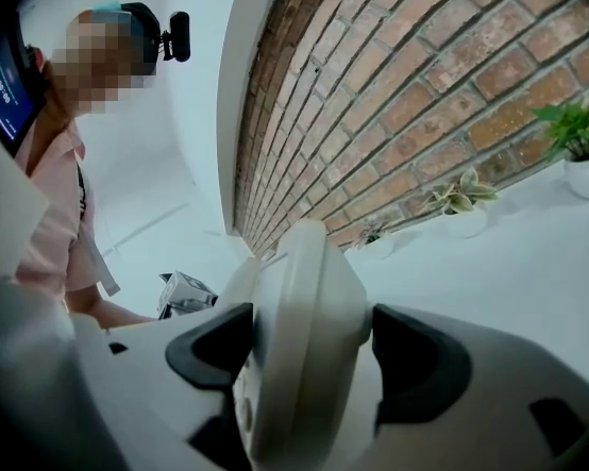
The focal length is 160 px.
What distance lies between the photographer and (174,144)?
201.7cm

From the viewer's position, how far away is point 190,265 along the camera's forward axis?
1.853 m

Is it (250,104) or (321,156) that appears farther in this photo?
(250,104)

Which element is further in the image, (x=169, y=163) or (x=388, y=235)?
(x=169, y=163)

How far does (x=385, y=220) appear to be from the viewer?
1.183ft

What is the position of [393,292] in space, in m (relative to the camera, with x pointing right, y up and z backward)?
(0.138, -0.083, -0.196)

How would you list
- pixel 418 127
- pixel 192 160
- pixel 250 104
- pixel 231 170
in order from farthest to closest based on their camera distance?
pixel 192 160 > pixel 231 170 > pixel 250 104 > pixel 418 127

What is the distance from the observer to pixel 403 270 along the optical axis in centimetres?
21.3

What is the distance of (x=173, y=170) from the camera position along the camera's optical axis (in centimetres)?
202.3

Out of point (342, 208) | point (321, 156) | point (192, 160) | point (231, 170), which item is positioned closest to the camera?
point (321, 156)

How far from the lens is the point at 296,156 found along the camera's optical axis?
497mm

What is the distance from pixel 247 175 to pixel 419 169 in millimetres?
853

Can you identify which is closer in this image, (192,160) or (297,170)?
(297,170)

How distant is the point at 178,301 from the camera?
0.653ft

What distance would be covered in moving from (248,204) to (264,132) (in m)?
0.637

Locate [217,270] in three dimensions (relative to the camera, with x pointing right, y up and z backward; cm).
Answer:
(-96.6, -44.1, -192.5)

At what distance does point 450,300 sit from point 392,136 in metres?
0.294

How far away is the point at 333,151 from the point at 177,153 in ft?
9.182

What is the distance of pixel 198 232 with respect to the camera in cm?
196.1

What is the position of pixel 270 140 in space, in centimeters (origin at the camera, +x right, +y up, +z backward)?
(-9.6, 35.5, -55.1)

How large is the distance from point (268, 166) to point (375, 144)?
1.588 feet

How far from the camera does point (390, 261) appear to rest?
0.260m

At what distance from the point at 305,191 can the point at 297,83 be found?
339 mm
